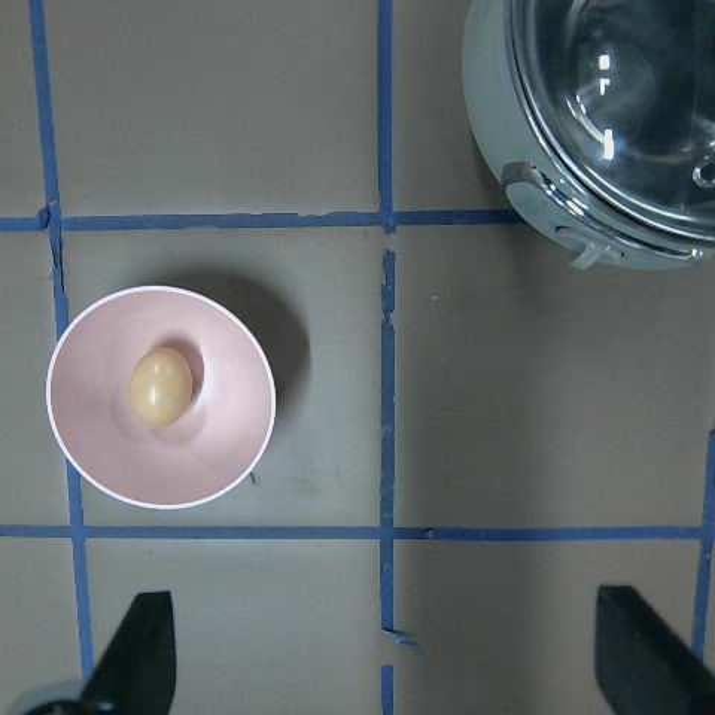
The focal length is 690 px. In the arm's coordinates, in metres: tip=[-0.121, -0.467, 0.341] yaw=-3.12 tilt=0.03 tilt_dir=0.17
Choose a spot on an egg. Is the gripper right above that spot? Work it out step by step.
Egg: pixel (161, 383)
Spot straight below the gripper: (362, 381)
Error right in the image ≈ -0.138 m
Error up in the image ≈ 0.007 m
Image right, in the arm's axes = (cos(yaw), sin(yaw)) = (cos(-3.12), sin(-3.12)) = (-1.000, -0.022)
Image up, in the arm's axes = (-sin(yaw), cos(yaw)) = (0.022, -1.000)
Move = error right * image right + error up * image up = -0.138 * (-1.000, -0.022) + 0.007 * (0.022, -1.000) = (0.138, -0.004) m
New position = tip + move = (-0.121, -0.467) + (0.138, -0.004) = (0.017, -0.471) m
Length of the move = sqrt(0.138^2 + (-0.004)^2) = 0.138 m
Lined up (within 0.02 m)? 0.138 >= 0.02, so no
